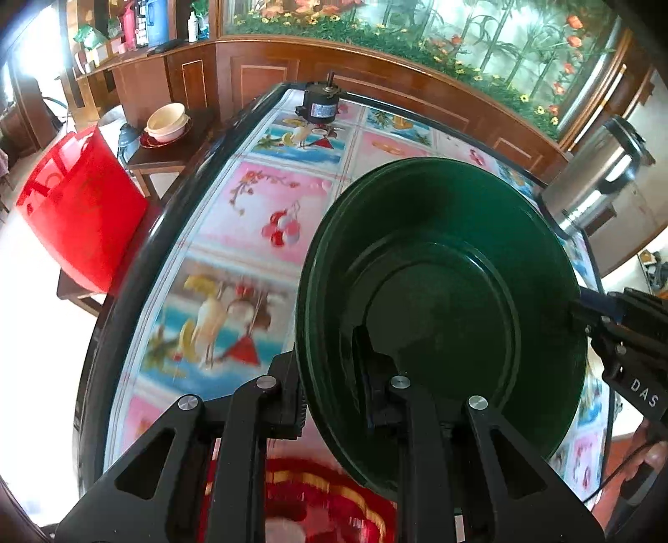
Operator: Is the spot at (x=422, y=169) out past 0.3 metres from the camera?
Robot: No.
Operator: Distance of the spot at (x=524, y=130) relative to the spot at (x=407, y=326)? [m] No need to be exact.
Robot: Somewhere around 1.34 metres.
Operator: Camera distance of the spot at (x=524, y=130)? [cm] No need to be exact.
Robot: The spot at (x=524, y=130) sits about 84 centimetres away.
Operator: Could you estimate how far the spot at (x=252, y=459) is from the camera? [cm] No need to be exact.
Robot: I'd say 5 centimetres.
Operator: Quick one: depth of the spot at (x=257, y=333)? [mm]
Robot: About 212 millimetres.
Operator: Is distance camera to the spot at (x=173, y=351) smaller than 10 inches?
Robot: Yes.
